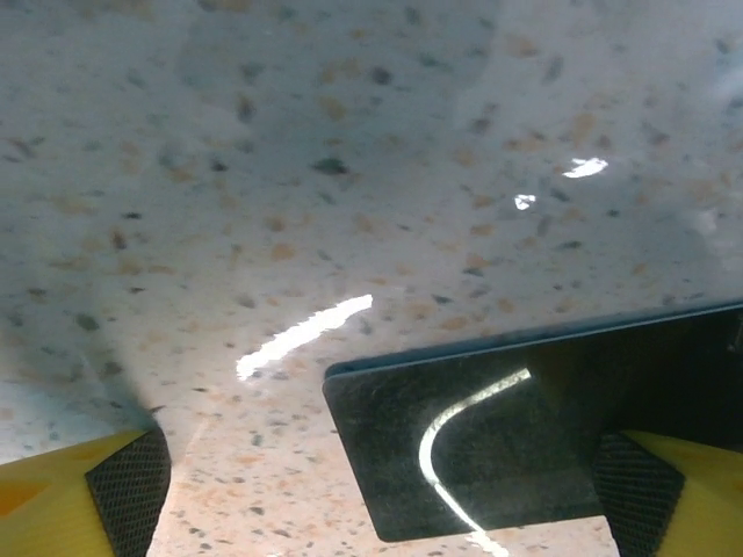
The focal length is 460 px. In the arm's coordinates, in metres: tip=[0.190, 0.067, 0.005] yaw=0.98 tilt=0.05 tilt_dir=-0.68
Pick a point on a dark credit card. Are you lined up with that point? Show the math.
Dark credit card: at (499, 447)
Going straight down, the gripper lands at: (379, 451)
Error right in the image ≈ 0.025 m
Error up in the image ≈ 0.001 m
Image right, in the arm's axes = (cos(yaw), sin(yaw)) = (cos(0.98), sin(0.98)) = (0.557, 0.830)
Image up, in the arm's axes = (-sin(yaw), cos(yaw)) = (-0.830, 0.557)
Move = error right × image right + error up × image up = 0.025 × (0.557, 0.830) + 0.001 × (-0.830, 0.557) = (0.013, 0.021) m
Goal = tip + move = (0.190, 0.067) + (0.013, 0.021) = (0.203, 0.088) m
Length of the move = √(0.013² + 0.021²) = 0.025 m
Lined up (within 0.02 m)? 0.025 ≥ 0.02, so no
